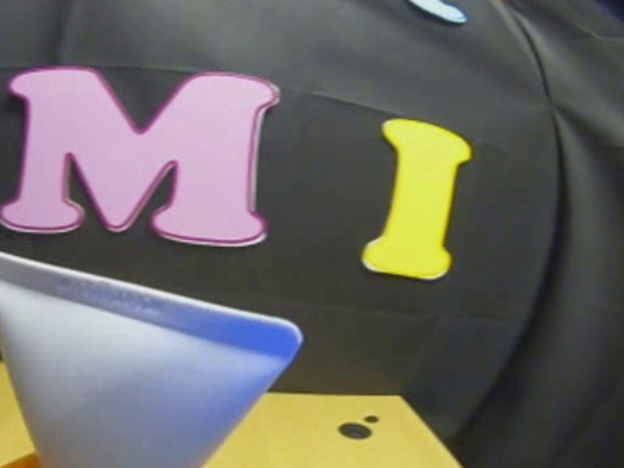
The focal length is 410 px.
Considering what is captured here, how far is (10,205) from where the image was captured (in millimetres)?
455

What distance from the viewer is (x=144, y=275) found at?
1.798ft

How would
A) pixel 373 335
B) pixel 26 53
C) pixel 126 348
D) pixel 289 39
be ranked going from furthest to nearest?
pixel 373 335 → pixel 289 39 → pixel 26 53 → pixel 126 348

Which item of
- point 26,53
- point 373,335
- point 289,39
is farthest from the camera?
point 373,335

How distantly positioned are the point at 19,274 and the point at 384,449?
691 millimetres

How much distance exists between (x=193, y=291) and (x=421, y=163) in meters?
0.47

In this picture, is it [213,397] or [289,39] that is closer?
[213,397]

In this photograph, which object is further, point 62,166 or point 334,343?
point 334,343

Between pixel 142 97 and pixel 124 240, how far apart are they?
0.24m

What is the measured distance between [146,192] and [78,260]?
152mm

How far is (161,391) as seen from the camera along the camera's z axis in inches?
2.31

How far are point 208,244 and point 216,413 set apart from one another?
20.58 inches

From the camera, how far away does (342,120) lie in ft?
2.00

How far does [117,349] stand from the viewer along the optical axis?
0.184 ft

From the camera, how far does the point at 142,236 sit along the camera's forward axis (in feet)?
1.75

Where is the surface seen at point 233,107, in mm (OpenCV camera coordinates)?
(-89, -201, 544)

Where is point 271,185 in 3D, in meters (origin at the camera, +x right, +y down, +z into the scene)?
(-0.055, -0.077, 0.584)

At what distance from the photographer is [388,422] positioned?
0.69 m

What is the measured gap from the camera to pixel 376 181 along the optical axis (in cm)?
64.5

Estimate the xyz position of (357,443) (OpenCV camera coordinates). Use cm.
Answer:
(11.5, 36.4, 59.4)

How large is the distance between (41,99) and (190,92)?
0.21 m

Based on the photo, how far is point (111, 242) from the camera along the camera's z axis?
52.1cm

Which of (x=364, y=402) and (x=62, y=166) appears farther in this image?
(x=364, y=402)
